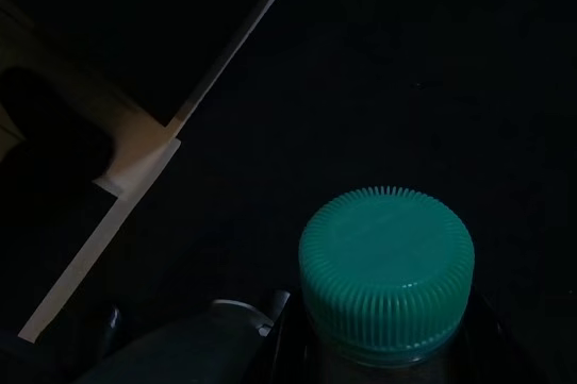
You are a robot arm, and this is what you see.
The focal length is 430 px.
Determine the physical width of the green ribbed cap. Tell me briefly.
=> The width of the green ribbed cap is 2.8 cm.
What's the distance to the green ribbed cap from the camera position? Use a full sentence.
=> Judging by eye, the green ribbed cap is 7.0 cm from the camera.
